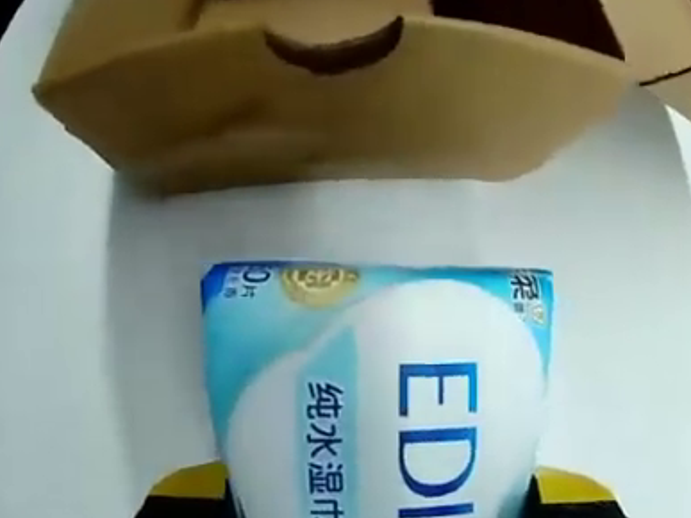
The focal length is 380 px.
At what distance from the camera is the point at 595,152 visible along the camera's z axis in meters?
0.162

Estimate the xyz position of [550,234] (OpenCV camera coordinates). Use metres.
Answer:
(0.093, -0.013, 0.154)

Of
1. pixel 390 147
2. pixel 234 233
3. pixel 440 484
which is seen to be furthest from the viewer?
pixel 234 233

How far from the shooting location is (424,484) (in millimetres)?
67

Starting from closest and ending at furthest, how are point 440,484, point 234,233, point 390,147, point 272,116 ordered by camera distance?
point 440,484
point 272,116
point 390,147
point 234,233

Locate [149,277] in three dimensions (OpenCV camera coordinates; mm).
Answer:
(-86, 6, 148)

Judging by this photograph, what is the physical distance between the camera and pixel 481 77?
83 millimetres

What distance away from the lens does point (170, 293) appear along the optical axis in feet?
0.483

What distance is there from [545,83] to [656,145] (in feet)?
0.534

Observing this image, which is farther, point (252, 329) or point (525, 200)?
point (525, 200)

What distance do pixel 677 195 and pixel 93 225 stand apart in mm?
322

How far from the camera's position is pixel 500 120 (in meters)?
0.103

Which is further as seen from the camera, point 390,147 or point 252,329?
point 390,147

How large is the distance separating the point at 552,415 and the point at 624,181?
0.129 metres

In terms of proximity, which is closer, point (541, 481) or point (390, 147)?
point (541, 481)

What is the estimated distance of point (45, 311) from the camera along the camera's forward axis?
0.145 metres

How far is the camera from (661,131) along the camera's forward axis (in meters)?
0.167

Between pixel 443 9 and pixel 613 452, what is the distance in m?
0.254

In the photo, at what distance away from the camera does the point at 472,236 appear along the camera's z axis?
153mm

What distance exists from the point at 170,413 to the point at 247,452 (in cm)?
8.8

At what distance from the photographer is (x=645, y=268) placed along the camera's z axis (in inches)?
5.98

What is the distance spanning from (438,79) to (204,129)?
68mm

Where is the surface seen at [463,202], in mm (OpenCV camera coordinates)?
(50, -25, 155)
